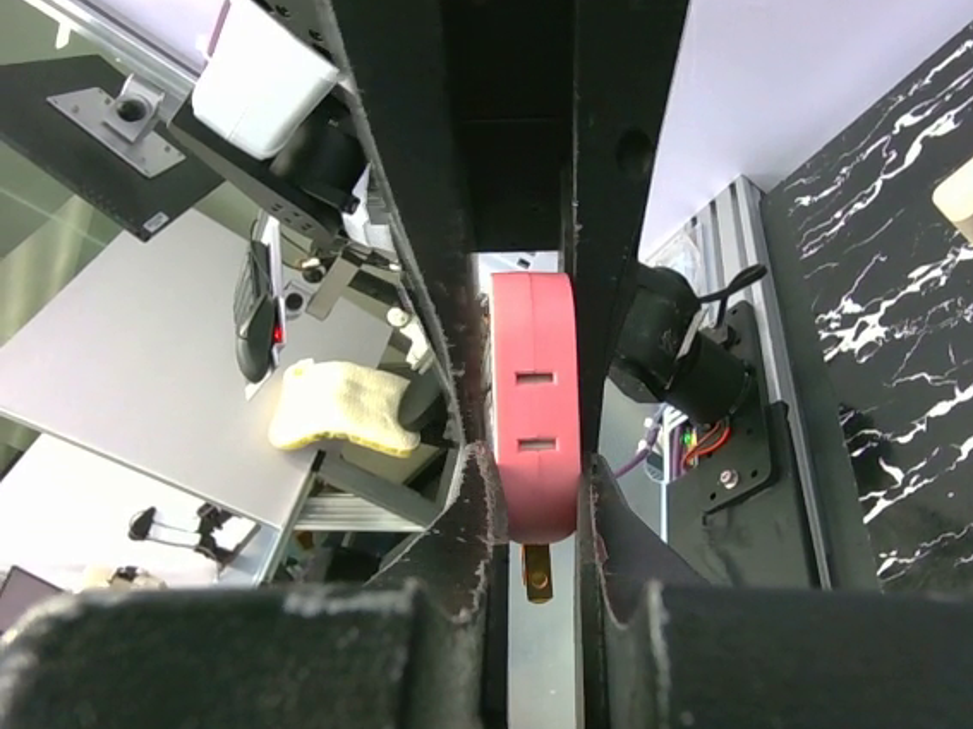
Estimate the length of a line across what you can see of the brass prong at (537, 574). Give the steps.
Physical size ≈ 1.1 cm
Edge pixels: (535, 545), (539, 603)
Apparent size = √((539 - 535)² + (603 - 545)²) = 58 px
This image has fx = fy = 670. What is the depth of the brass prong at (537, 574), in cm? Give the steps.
Distance = focal length · physical size / apparent size = 670 · 1.1 / 58 = 12.7 cm
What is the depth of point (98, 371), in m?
2.098
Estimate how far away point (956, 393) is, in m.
0.392
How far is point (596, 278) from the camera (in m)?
0.144
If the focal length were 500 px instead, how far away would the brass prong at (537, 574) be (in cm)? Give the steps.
Distance = focal length · physical size / apparent size = 500 · 1.1 / 58 = 9.5 cm
